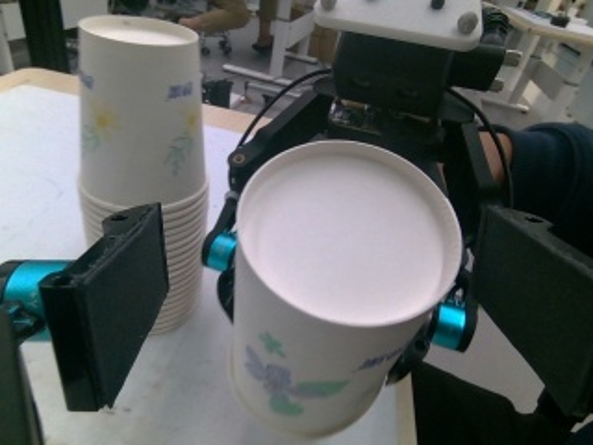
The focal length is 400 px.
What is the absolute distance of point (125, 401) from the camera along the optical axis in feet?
0.733

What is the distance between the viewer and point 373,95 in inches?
6.18

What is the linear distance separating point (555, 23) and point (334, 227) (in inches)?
118.24

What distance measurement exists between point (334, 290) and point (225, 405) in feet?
0.575

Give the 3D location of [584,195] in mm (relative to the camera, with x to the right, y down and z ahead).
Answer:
(173, -16, 246)

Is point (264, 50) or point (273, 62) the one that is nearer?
point (273, 62)

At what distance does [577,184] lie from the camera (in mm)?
242

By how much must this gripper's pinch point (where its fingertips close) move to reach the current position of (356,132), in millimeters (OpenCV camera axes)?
(19, -44, 53)

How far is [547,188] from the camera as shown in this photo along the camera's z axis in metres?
0.244

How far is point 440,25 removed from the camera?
0.411ft

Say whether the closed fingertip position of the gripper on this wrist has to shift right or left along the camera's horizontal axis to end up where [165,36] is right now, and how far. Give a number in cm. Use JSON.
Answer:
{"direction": "left", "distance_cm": 6.7}

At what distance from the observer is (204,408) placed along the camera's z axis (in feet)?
0.752

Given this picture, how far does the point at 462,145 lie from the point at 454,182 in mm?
15

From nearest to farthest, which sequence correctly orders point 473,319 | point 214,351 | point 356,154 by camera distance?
point 356,154 < point 473,319 < point 214,351

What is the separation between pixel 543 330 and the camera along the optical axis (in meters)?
0.078

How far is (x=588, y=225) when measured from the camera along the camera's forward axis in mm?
256

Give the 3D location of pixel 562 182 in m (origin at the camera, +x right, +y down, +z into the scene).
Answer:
(0.159, -0.024, 0.244)

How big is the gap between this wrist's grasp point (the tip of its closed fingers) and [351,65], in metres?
0.072

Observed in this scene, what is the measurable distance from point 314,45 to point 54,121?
313.8cm

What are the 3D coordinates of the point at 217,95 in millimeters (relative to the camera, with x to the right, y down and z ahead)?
(-372, -598, 1882)

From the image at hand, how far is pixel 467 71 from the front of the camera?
14.7 centimetres

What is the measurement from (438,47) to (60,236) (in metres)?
0.312

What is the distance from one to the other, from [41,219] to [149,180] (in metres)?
0.194

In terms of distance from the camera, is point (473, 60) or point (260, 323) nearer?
point (260, 323)

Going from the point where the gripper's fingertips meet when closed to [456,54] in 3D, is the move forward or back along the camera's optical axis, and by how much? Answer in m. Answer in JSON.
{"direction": "forward", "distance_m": 0.030}

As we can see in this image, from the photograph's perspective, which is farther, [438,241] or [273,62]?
[273,62]

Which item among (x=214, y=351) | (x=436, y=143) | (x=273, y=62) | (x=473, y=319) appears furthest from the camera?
(x=273, y=62)
